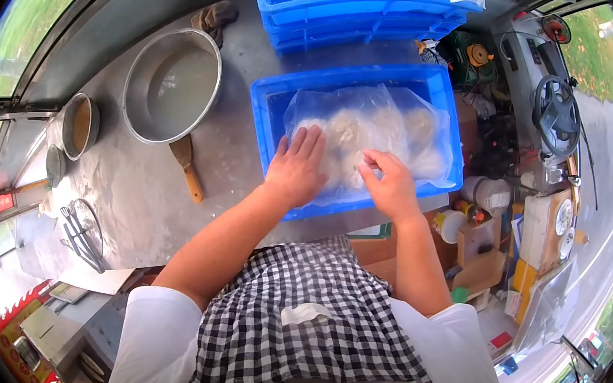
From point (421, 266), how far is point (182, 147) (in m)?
0.583

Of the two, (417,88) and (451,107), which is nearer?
(451,107)

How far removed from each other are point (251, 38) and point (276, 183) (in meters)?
0.390

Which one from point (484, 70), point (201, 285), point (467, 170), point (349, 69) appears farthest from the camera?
point (467, 170)

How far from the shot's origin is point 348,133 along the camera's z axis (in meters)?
0.475

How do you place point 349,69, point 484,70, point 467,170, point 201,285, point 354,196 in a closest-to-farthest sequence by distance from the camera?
point 201,285
point 349,69
point 354,196
point 484,70
point 467,170

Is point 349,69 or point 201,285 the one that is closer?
point 201,285

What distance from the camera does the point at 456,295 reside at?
1.357 meters

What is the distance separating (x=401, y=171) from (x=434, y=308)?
243mm

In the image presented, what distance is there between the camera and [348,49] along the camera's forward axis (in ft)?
1.561

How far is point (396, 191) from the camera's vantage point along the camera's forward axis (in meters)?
0.360

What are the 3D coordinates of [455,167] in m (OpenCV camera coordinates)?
(0.347, -0.056, 0.460)

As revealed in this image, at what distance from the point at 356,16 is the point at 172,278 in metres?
0.515

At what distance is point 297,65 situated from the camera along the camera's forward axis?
48.5cm

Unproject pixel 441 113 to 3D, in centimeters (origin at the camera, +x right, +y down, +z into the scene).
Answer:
(31.3, -18.1, 45.3)

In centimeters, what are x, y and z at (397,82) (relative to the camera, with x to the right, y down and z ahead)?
(22.1, -26.7, 49.0)

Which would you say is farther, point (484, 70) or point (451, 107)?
point (484, 70)

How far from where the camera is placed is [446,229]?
1290 mm

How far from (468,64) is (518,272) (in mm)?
1270

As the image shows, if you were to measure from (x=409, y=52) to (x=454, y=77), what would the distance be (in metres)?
0.828

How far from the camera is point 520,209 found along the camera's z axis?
3.416 feet

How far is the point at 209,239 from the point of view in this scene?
0.988 ft

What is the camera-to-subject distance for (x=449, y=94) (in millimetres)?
419
